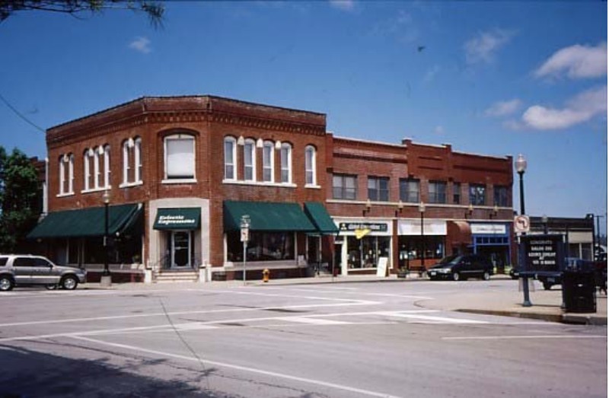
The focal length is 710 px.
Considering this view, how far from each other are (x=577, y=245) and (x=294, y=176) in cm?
4103

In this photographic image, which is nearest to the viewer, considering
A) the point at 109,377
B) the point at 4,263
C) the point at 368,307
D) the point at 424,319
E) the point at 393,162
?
the point at 109,377

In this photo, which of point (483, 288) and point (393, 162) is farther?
point (393, 162)

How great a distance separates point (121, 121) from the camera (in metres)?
39.7

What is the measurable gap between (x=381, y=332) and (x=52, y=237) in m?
32.6

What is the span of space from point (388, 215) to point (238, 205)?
39.3 feet

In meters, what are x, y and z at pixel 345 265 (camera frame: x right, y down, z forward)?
(2.53, 4.08, 43.38)

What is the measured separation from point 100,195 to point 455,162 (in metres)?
24.5

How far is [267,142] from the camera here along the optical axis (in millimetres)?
40219

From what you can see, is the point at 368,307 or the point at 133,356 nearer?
the point at 133,356

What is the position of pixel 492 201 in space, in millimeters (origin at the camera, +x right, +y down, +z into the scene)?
(13972, 170, 52969)

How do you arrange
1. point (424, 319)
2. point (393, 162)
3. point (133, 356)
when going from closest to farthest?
1. point (133, 356)
2. point (424, 319)
3. point (393, 162)

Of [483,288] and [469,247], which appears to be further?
[469,247]

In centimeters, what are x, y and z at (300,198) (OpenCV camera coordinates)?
(-24, -4, 4109)

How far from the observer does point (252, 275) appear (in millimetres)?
38219

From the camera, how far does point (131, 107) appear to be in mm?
38844

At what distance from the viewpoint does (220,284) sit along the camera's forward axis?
1335 inches

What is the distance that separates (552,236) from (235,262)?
70.2 feet

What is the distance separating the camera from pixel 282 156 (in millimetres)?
40781

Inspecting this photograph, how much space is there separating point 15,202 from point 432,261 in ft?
92.5

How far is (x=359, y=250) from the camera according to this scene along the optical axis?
44688mm

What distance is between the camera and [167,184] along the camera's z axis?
3762 cm

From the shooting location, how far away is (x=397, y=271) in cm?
4491
